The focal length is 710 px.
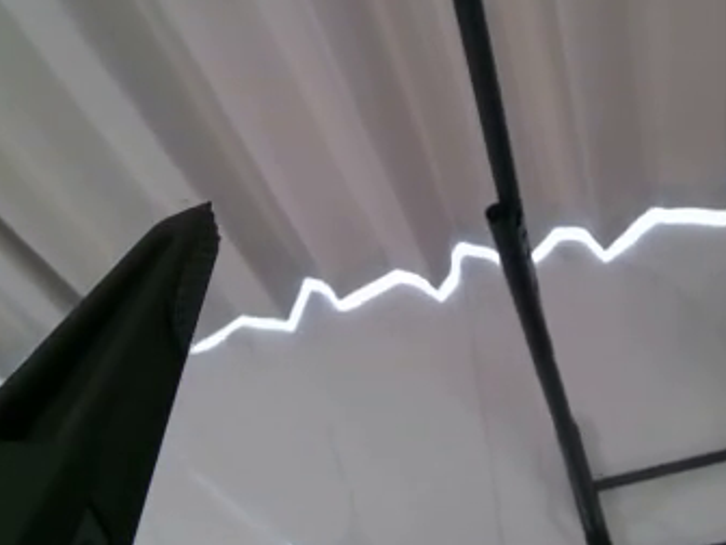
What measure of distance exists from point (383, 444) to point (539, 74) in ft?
2.334

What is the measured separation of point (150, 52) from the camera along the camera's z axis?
1.077 metres

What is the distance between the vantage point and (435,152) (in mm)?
1248

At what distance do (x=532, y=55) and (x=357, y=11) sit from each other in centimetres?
29.4

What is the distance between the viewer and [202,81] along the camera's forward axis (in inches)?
44.07

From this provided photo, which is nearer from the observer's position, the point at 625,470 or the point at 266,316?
the point at 625,470

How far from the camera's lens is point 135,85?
1.110 meters

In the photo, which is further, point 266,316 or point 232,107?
point 266,316

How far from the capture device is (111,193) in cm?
126.8

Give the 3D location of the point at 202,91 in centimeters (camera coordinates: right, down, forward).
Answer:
(-25.5, -28.9, 113.3)

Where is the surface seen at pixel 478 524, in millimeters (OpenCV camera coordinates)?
(193, 417, 1166)

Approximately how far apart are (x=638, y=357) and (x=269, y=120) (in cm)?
77.4

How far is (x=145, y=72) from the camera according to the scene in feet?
3.606

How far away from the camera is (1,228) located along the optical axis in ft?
4.383

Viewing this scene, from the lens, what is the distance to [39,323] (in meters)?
1.538

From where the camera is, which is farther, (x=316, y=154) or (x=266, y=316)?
(x=266, y=316)

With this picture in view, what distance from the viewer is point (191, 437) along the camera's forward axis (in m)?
1.442

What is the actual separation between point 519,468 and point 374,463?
26.2cm

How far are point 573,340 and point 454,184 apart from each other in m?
0.368

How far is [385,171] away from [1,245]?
73.5cm

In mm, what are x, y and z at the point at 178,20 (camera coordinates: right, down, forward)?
(-270, -371, 1040)
